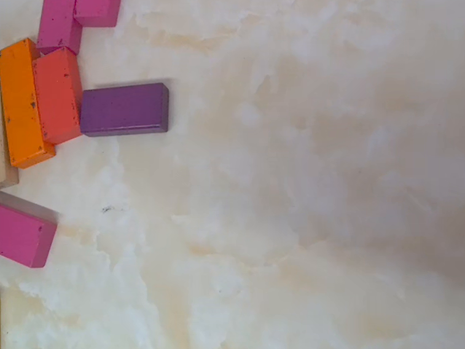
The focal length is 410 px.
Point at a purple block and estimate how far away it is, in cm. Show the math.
Location: (121, 110)
Endpoints: (81, 113), (168, 106)
Span in pixels = √((168 − 81)² + (113 − 106)²) = 87 px
Actual span ≈ 6.2 cm
Depth = focal length × actual span ÷ span in pixels = 410 × 6.2 ÷ 87 = 29.2 cm
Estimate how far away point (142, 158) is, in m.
0.281
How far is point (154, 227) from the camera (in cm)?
26.8
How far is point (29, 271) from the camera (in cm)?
28.8
